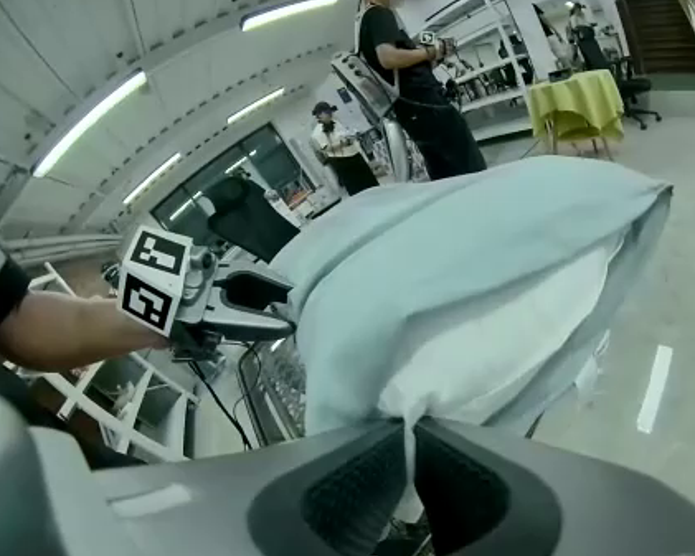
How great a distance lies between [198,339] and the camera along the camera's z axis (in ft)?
0.906

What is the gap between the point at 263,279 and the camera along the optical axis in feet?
1.063

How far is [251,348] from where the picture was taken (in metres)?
0.652

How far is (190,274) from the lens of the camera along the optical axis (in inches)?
10.64

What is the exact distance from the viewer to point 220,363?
2.659m

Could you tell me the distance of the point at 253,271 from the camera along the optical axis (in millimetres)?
324

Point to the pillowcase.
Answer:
[446, 236]

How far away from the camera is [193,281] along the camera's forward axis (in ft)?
0.879

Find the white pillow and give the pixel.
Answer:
(494,342)

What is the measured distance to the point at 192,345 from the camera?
0.891ft
